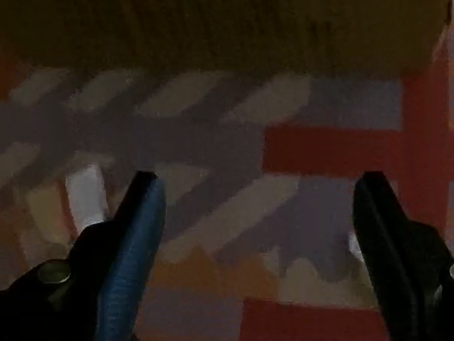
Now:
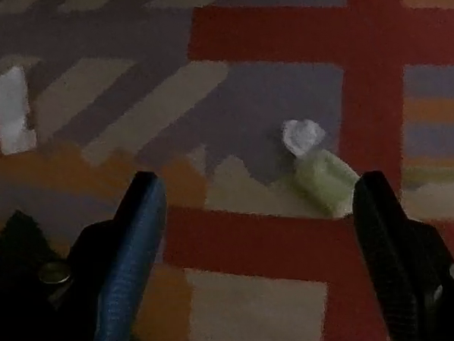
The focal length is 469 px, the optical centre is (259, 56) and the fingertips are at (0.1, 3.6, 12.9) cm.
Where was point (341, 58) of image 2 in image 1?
[396, 174]
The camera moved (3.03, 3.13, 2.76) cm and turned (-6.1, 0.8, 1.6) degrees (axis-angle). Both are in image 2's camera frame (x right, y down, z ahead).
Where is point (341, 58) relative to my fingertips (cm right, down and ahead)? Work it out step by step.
In image 1: (396, 174)
Lens distortion: too large to triangulate
Depth by eye ≈ 19.2 cm
Right of the camera = (x − centre x) × depth / focal length = (341 − 259) × 19.2 / 469 = 3.4 cm
Down from the camera = (y − centre y) × depth / focal length = (58 − 56) × 19.2 / 469 = 0.1 cm
Offset = (right, down, depth) − fingertips = (3.4, 0.1, 19.2) − (0.1, 3.6, 12.9) = (3.3, -3.5, 6.3) cm
If I closed now, would that point be between the fingertips? no
